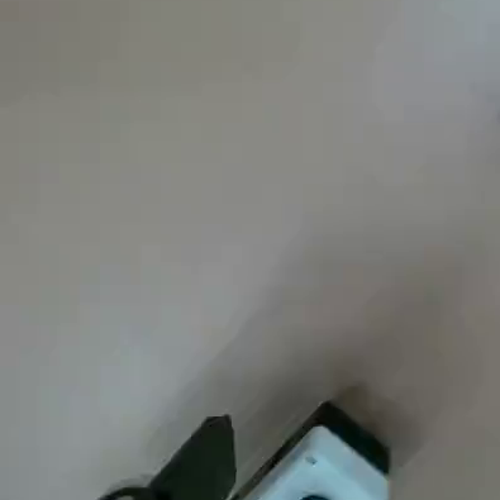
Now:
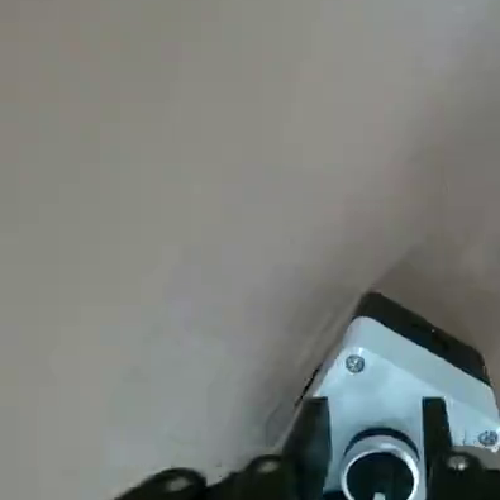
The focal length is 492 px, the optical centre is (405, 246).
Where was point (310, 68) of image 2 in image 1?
[317, 270]
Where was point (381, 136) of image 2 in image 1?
[352, 315]
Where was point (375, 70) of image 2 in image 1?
[355, 278]
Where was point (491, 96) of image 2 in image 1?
[421, 306]
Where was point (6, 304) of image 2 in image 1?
[96, 367]
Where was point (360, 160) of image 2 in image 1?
[337, 326]
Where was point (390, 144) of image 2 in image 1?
[356, 321]
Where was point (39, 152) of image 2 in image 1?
[141, 283]
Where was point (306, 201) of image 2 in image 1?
[300, 343]
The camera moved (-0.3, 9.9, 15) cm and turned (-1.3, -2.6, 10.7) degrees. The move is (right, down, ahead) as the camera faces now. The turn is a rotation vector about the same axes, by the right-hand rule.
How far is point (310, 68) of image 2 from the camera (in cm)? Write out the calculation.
Match in image 1: (317, 270)
Lens distortion: small
Without the rotation = (317, 270) rotated by (1.3, 2.6, -10.7) degrees = (345, 272)
Shift in y = 272 - 68 = 204 px
Pixels from centre = 272 - 246 = 26 px
Depth = (focal length · move down - pixels from centre · move ahead) / shift = (492 · 9.9 - 26 · 15) / 204 = (4870.8 - 390) / 204 = 4480.8 / 204 = 22.0 cm
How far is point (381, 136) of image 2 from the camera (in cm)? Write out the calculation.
Match in image 1: (352, 315)
Lens distortion: small
Without the rotation = (352, 315) rotated by (1.3, 2.6, -10.7) degrees = (387, 310)
Shift in y = 310 - 136 = 174 px
Pixels from centre = 310 - 246 = 64 px
Depth = (focal length · move down - pixels from centre · move ahead) / shift = (492 · 9.9 - 64 · 15) / 174 = (4870.8 - 960) / 174 = 3910.8 / 174 = 22.5 cm
